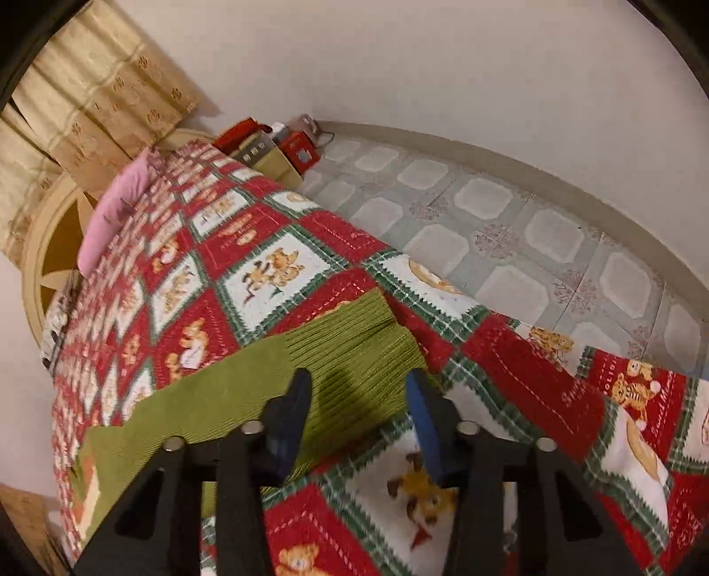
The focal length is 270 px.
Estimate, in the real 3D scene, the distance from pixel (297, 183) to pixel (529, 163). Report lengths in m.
1.101
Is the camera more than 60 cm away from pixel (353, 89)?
yes
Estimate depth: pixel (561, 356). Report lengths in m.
0.127
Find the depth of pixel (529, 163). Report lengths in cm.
72.3
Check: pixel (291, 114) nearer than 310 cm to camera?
yes
